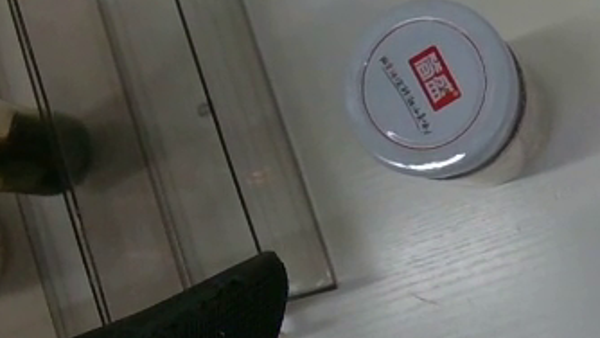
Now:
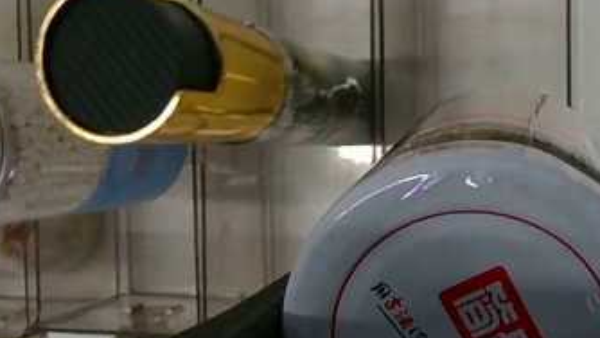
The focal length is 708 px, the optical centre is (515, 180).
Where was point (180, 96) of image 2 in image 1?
out of view
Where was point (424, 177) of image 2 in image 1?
moved
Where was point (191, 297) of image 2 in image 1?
out of view
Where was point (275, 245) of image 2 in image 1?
[64, 317]
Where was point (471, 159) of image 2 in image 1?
moved
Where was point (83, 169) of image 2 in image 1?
out of view
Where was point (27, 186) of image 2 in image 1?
out of view
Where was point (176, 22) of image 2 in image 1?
out of view
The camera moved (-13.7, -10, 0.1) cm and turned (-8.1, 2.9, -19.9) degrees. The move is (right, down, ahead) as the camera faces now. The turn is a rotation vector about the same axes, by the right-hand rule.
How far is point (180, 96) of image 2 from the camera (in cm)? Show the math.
In image 1: out of view, so can't triangulate
Depth by eye ≈ 17.8 cm
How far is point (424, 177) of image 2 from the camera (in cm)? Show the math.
In image 1: it moved, so can't triangulate
Depth by eye ≈ 10.3 cm
